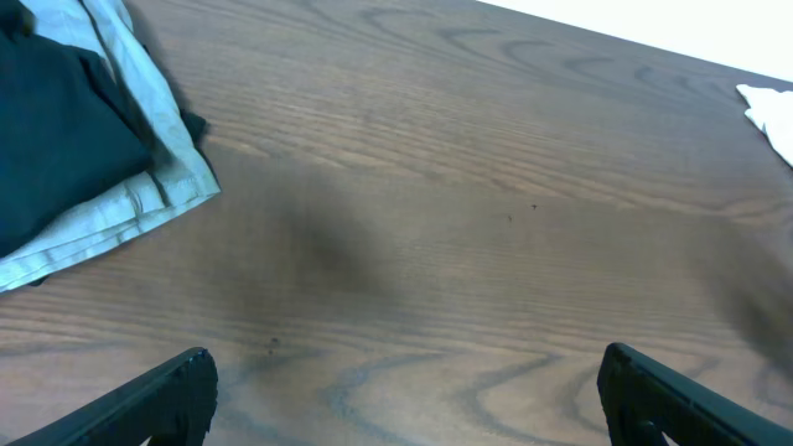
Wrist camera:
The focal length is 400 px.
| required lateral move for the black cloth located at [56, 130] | left |
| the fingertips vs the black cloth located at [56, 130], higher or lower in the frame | lower |
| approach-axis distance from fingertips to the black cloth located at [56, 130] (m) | 0.170 |
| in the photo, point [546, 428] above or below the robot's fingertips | below |
